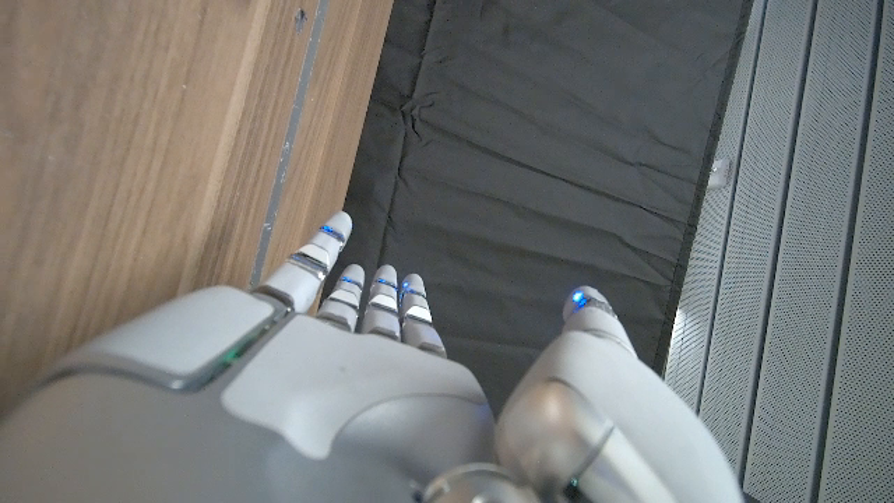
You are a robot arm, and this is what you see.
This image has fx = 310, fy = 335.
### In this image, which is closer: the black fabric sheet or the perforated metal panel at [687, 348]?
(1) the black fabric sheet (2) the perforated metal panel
(1) the black fabric sheet

